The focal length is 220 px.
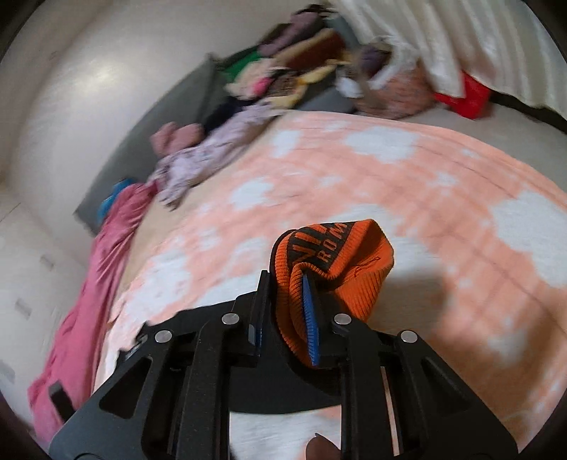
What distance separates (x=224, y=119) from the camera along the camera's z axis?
5.040ft

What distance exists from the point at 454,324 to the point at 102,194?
249.7 centimetres

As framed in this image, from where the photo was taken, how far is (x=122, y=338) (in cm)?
42.3

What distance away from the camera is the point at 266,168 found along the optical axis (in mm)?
475

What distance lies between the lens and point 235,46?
150.4 centimetres

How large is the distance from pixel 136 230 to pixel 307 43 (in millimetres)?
1715

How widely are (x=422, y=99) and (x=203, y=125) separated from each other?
1.57 metres

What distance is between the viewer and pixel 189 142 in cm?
142.0

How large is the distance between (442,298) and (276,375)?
0.16 metres

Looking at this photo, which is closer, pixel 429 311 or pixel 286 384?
pixel 429 311

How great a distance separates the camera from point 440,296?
0.13 m

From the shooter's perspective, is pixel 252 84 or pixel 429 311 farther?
pixel 252 84

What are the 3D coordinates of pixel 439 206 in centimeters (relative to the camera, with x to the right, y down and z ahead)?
(15.4, -1.9, 17.6)

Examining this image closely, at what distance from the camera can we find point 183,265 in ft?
1.41

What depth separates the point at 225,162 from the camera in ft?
2.36

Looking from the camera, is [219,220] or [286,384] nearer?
[286,384]

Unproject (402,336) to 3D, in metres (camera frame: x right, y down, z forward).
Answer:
(0.043, 0.039, 0.062)

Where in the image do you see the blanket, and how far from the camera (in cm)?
(390, 177), 23.6 cm
